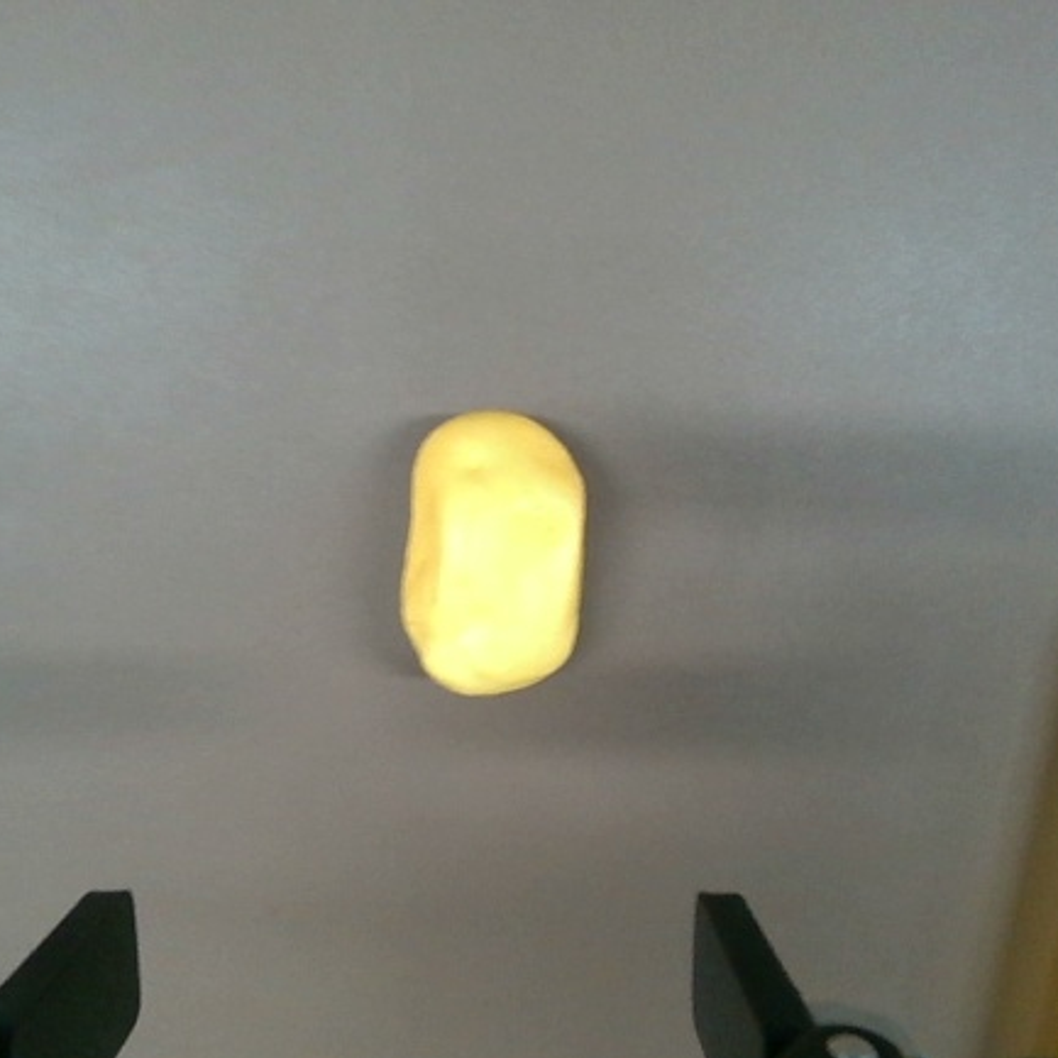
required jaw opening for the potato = 55 mm.
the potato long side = 88 mm.
